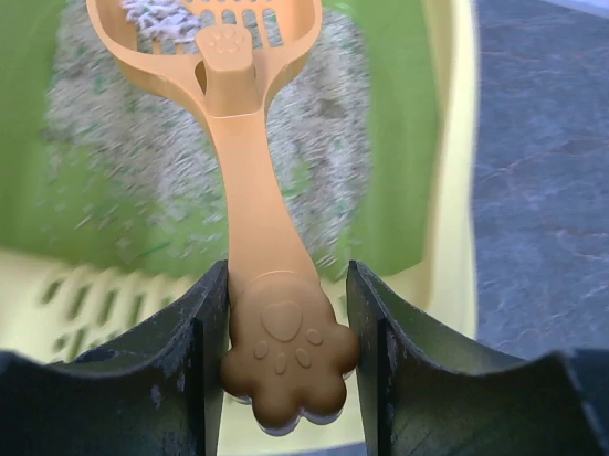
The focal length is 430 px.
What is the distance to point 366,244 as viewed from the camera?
12.26 inches

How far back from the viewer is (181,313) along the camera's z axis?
0.330ft

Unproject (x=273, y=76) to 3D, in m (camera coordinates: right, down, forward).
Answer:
(-0.013, -0.062, 0.175)

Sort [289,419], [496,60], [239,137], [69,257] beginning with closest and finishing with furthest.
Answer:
1. [289,419]
2. [239,137]
3. [69,257]
4. [496,60]

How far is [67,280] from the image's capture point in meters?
0.188

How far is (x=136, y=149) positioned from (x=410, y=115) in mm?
192

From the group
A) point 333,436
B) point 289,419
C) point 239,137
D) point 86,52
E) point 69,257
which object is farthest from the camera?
point 86,52

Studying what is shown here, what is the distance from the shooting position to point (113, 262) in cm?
26.9

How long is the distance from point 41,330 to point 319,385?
127 millimetres

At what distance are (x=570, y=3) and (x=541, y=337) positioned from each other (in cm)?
38.4

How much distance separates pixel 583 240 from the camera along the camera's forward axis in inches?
14.43

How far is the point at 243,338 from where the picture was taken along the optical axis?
11.6 cm

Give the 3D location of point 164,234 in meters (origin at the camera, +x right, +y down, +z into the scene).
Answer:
(-0.092, 0.004, 0.281)

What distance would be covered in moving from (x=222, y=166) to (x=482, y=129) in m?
0.301

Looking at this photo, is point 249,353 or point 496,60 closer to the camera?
point 249,353

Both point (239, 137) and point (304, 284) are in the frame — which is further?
point (239, 137)

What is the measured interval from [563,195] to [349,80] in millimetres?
212

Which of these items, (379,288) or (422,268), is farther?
(422,268)

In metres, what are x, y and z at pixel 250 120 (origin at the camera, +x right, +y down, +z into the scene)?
(-0.020, -0.040, 0.161)

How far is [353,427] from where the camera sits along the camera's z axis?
0.188 metres

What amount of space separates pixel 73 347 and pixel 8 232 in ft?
0.418

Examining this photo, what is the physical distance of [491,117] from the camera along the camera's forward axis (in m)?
0.387

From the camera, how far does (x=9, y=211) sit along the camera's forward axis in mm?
258
